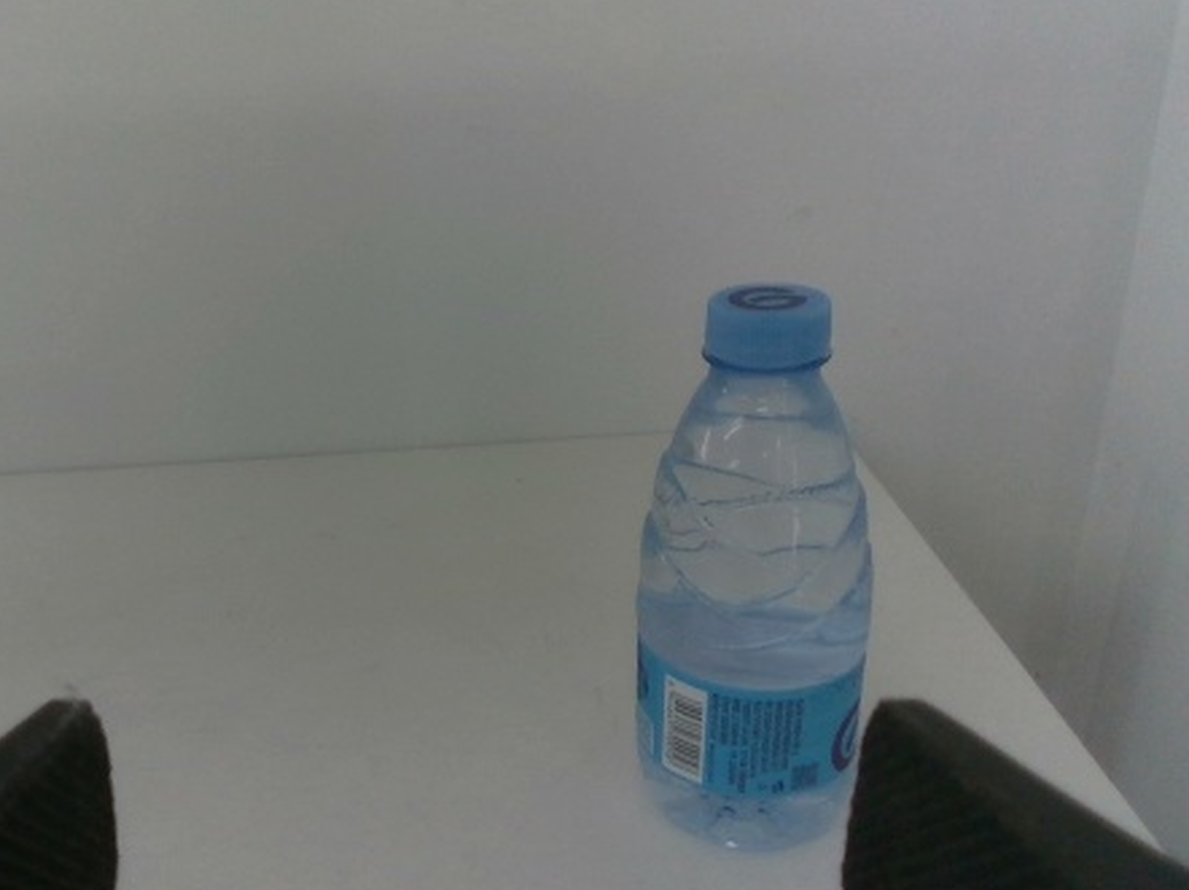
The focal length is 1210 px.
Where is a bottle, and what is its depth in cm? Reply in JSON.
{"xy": [754, 574], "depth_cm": 33.4}
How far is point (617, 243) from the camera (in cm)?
61.3
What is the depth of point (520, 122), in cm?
58.5
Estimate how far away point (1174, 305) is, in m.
0.581
